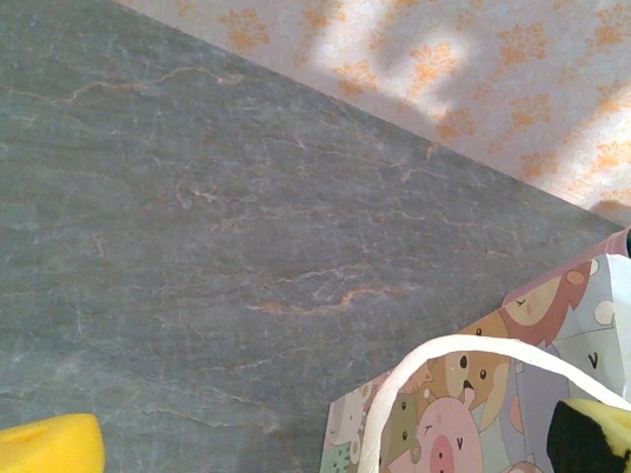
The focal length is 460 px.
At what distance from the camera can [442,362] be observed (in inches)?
9.90

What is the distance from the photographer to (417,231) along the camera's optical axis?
53.1cm

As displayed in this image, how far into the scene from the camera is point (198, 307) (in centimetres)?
38.5

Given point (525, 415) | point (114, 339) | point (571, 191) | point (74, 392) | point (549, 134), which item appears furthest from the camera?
point (571, 191)

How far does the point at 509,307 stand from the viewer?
0.21 meters

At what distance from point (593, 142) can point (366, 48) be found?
324 millimetres

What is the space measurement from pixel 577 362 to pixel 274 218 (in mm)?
334

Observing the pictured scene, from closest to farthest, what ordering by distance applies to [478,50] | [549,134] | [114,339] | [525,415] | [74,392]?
[525,415] < [74,392] < [114,339] < [478,50] < [549,134]

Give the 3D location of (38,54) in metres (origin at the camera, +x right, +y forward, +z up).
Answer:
(-0.269, 0.453, 0.176)

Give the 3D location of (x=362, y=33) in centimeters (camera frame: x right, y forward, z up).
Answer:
(5.2, 52.5, 22.7)

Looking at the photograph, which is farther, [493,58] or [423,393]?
[493,58]

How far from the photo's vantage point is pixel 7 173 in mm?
381

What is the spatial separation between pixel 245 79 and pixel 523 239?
1.320 feet

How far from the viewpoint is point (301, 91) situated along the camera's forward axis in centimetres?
57.8

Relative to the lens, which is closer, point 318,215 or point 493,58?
point 318,215

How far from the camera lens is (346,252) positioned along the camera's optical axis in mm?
475

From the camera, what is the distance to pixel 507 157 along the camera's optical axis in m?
0.64

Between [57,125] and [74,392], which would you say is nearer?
[74,392]

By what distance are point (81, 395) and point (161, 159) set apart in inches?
8.89

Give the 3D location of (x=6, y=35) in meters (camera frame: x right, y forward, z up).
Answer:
(-0.298, 0.451, 0.193)

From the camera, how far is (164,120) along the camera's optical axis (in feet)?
1.55

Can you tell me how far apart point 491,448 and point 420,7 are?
44.9 cm

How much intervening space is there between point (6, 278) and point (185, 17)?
353mm
